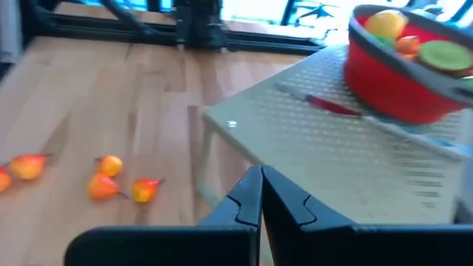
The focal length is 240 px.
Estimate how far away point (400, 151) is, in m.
0.26
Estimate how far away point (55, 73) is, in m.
0.45
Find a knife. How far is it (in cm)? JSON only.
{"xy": [455, 151], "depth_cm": 26.2}
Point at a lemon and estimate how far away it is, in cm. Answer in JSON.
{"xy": [385, 24], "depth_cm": 31.2}
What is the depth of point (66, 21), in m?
0.55
